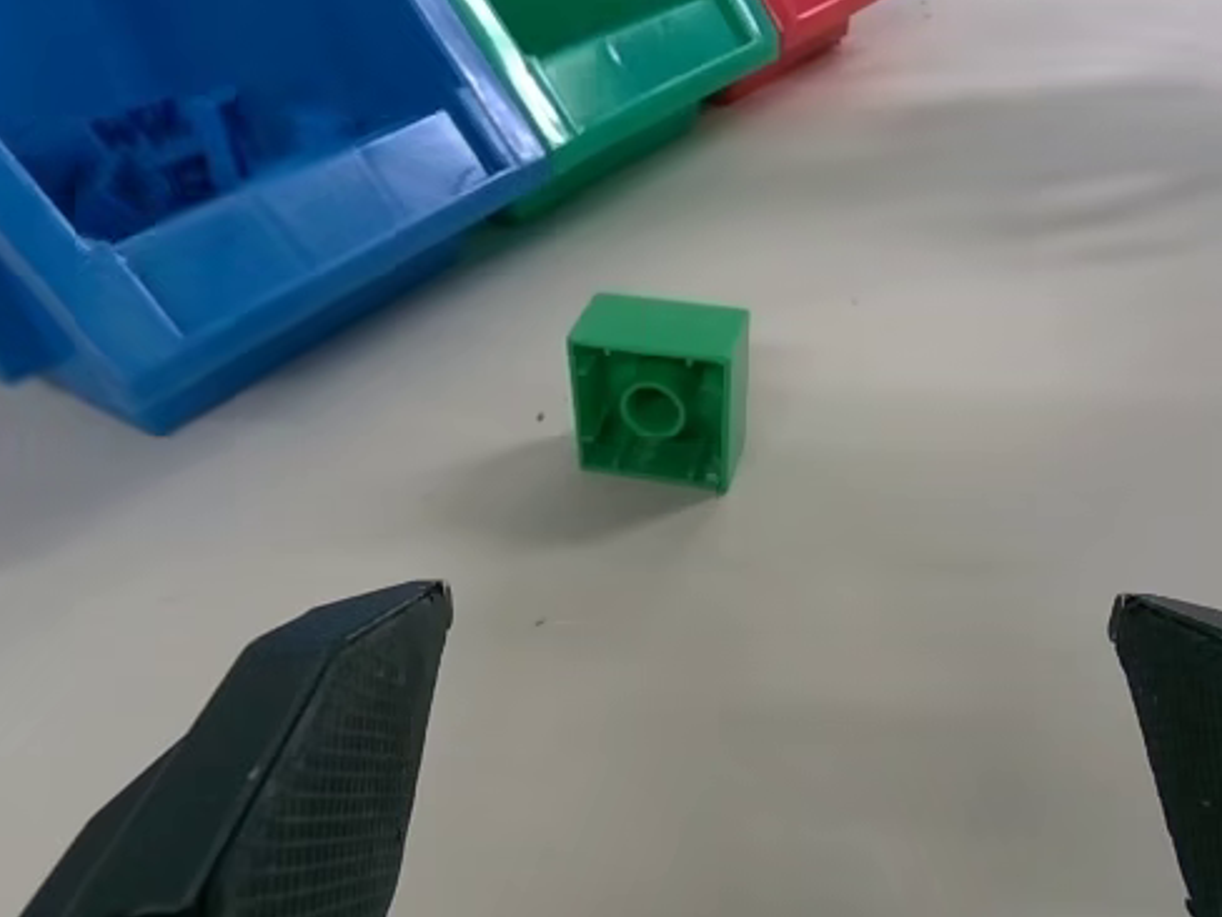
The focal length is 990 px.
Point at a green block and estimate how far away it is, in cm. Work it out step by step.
Position in the image: (657, 367)
Opposite edges: (647, 477), (666, 300)
Size in the image = sqrt((666 - 647)**2 + (477 - 300)**2) = 178 px
True size ~ 3.6 cm
Distance from the camera = focal length * true size / size in the image = 990 * 3.6 / 178 = 20.0 cm
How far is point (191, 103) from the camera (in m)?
0.275
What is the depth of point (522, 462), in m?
0.209
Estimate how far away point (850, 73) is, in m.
0.391
